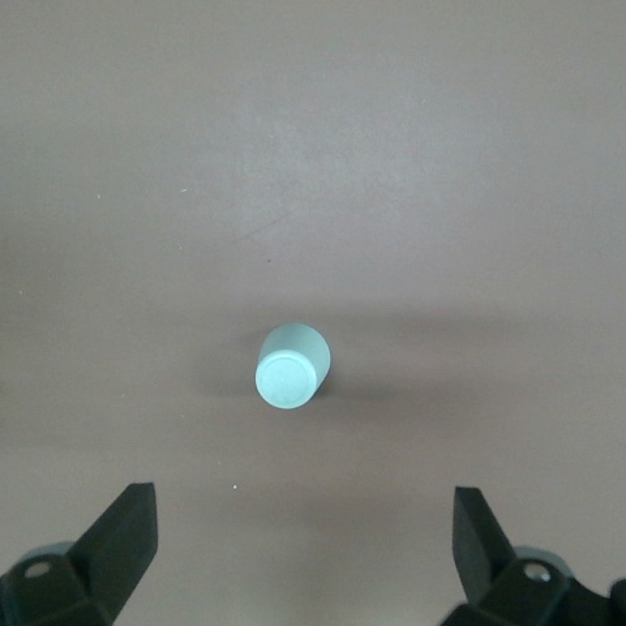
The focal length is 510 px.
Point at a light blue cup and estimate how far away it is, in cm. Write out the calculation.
Pixel: (295, 357)
Edges: (260, 353), (323, 379)
Size in pixels = sqrt((323 - 260)^2 + (379 - 353)^2) = 68 px
Real size: about 6.3 cm
Depth = focal length * real size / size in pixels = 510 * 6.3 / 68 = 47.2 cm
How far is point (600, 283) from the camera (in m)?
0.520
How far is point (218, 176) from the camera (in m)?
0.510
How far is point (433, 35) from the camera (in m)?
0.485
